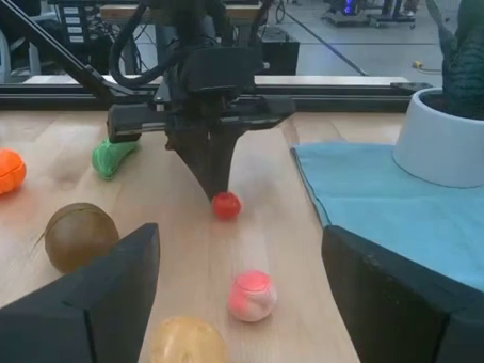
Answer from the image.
[request] With image rows numbered from the top starting at zero, is the row number of the round red toy tomato at pixel x=226, y=204 smaller than that of the tan potato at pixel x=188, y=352?
[reply] yes
[request] If this photo were converted to a disparity image with closer points shown lighter, which would be darker, the round red toy tomato at pixel x=226, y=204 or the tan potato?
[reply] the round red toy tomato
